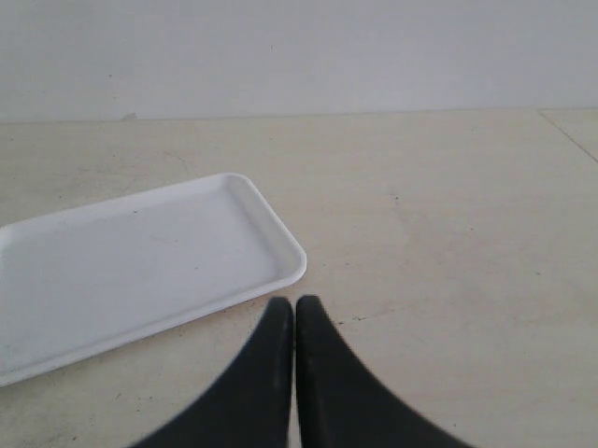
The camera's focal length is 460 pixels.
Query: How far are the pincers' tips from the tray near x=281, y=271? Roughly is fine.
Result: 28 cm
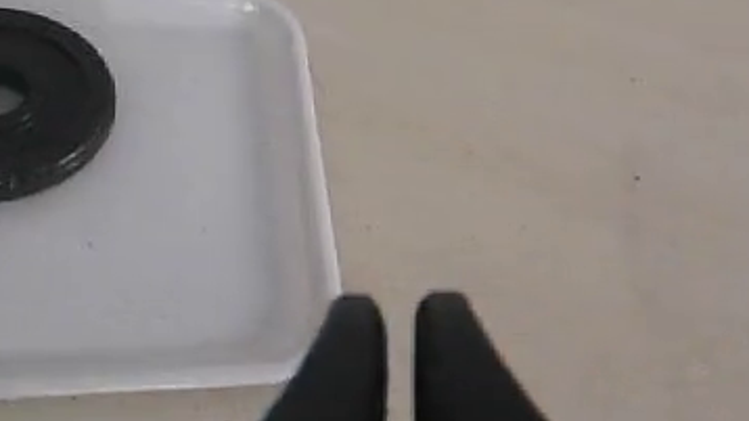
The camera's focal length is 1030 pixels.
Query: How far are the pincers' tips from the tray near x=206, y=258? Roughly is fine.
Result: 28 cm
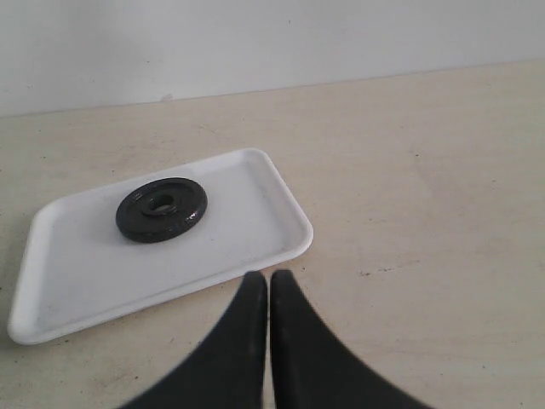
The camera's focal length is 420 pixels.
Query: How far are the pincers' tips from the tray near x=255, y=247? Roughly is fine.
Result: 26 cm
